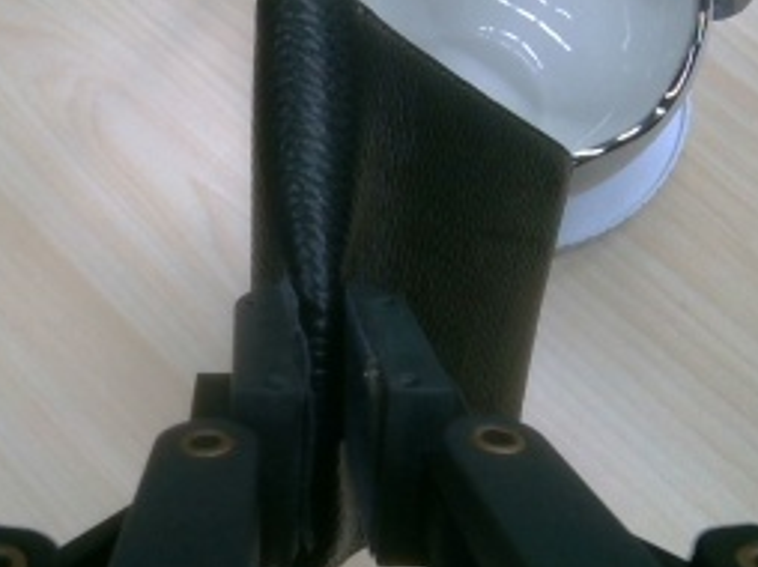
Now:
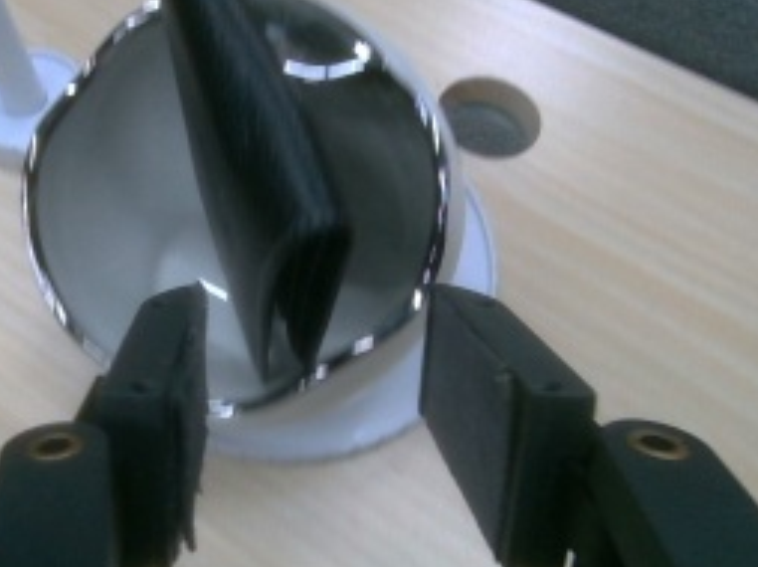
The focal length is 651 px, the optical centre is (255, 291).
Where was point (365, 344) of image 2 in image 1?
[605, 146]
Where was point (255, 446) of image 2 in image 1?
hidden
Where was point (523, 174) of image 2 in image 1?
[727, 38]
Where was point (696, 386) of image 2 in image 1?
out of view
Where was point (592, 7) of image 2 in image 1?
out of view
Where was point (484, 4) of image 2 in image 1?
out of view
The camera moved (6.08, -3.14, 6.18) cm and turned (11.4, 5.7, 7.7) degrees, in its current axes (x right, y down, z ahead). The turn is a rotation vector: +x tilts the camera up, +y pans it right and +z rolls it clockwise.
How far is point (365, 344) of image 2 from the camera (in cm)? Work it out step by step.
Same point in image 1: (605, 146)
Lens distortion: small
Corrected for the turn = (605, 146) rotated by (-11.4, -5.7, -7.7) degrees = (505, 243)
Disparity in x = 505 - 365 = 140 px
Pixels from centre = 505 - 255 = 250 px
Depth = (focal length × move right - pixels from centre × move ahead) / disparity = (651 × 6.08 - 250 × 6.18) / 140 = (3958.08 - 1545) / 140 = 2413.08 / 140 = 17.2 cm
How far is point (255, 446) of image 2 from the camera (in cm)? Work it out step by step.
Same point in image 1: hidden, so can't triangulate
Depth by eye ≈ 23.0 cm
